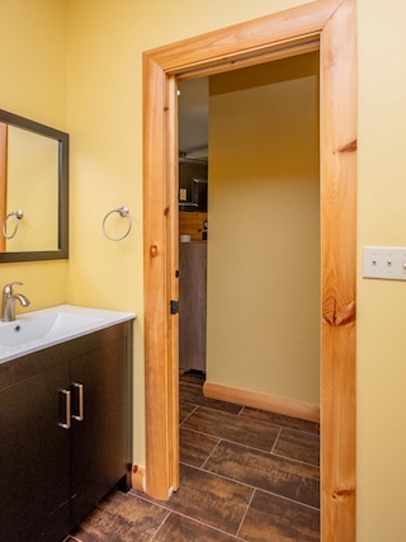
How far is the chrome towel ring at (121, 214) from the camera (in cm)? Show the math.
Edges: (118, 206), (118, 242)
Real size ≈ 17.5 cm
Apparent size = 242 - 206 = 36 px
Focal length ≈ 350 px
Distance = focal length × real size / apparent size = 350 × 17.5 / 36 = 170.1 cm
